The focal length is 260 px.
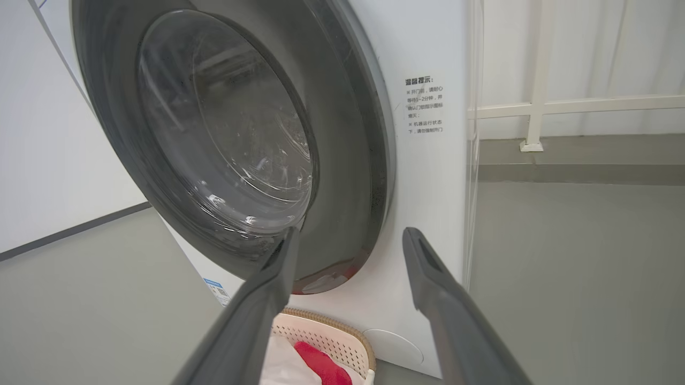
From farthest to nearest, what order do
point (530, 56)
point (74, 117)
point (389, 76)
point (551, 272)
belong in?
point (74, 117) > point (530, 56) > point (551, 272) > point (389, 76)

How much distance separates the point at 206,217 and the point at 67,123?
1.728 metres

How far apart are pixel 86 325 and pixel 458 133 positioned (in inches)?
46.80

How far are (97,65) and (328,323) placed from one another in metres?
0.505

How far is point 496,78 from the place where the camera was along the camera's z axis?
975 millimetres

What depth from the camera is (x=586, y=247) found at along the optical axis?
646 millimetres

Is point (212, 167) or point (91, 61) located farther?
point (212, 167)

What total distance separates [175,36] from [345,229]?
0.296 m

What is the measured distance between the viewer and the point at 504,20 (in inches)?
34.51

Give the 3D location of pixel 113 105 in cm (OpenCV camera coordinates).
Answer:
(-32.9, -15.4, 37.5)

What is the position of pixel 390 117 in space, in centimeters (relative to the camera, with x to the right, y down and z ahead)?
(4.5, -8.4, 23.5)

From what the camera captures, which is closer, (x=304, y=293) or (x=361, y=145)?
(x=361, y=145)

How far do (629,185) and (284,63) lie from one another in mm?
1138

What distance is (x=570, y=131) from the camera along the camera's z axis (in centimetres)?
102.7

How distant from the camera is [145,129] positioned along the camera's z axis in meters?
0.409

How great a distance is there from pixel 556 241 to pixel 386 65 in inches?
28.99

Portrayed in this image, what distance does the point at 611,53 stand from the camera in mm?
783

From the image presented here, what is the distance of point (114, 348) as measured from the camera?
0.706m

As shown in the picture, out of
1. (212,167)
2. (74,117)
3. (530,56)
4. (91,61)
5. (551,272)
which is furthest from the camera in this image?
(74,117)

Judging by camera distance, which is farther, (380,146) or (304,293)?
(304,293)

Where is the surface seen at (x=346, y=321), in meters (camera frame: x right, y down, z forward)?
(0.011, 0.194, 0.463)

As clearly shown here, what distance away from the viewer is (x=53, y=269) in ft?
4.117

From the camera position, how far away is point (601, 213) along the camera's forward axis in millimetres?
734
